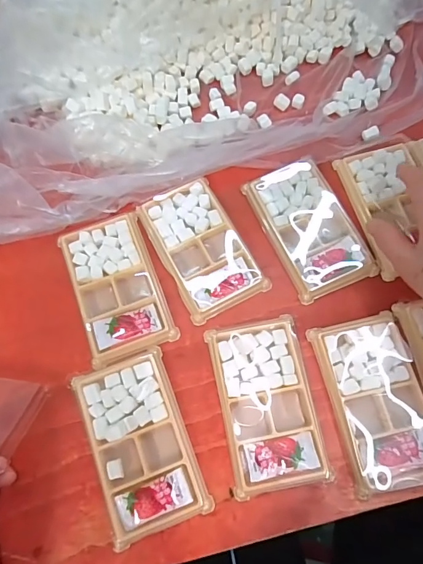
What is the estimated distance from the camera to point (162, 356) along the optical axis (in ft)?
1.179

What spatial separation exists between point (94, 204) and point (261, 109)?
21.1 centimetres

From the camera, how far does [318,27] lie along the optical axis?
458 millimetres

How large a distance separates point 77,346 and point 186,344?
0.099 m

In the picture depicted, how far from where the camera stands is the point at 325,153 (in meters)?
0.423

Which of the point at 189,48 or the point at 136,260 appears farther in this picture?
the point at 189,48

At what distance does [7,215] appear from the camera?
0.359 metres

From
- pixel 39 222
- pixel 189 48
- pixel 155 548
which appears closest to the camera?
pixel 155 548

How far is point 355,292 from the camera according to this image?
1.222ft

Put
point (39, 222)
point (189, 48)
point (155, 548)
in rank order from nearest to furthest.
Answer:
point (155, 548), point (39, 222), point (189, 48)

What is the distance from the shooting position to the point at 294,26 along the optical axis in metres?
0.450

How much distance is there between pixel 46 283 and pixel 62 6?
11.35 inches

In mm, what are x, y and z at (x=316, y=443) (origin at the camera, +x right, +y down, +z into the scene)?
(85, 131, 322)

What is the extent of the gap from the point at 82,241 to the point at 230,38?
0.291m

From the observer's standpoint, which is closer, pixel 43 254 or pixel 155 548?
pixel 155 548

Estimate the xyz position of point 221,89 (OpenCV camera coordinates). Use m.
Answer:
(0.012, -0.219, 0.452)

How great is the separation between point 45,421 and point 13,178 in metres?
0.215

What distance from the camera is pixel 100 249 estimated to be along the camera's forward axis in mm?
385

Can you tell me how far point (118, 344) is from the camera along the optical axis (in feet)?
1.157

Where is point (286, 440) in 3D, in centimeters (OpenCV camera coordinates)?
(6.1, 12.9, 32.4)

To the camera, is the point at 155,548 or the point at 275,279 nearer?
the point at 155,548

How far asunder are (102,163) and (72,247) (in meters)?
0.101

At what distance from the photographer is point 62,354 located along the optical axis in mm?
365
